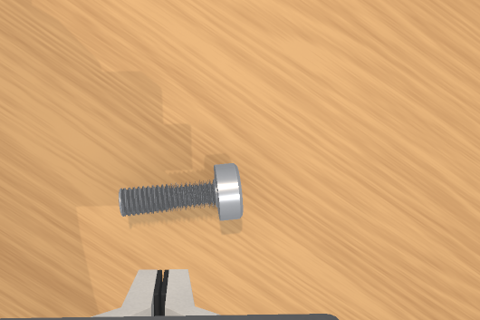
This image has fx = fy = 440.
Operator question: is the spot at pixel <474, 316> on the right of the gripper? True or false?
true
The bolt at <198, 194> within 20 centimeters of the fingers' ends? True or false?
true
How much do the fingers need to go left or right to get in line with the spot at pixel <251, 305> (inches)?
1.7 inches right
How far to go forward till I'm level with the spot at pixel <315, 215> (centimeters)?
11.6 centimeters
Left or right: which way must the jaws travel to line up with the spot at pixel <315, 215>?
right
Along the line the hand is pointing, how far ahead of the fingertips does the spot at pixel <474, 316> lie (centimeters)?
11.2 centimeters
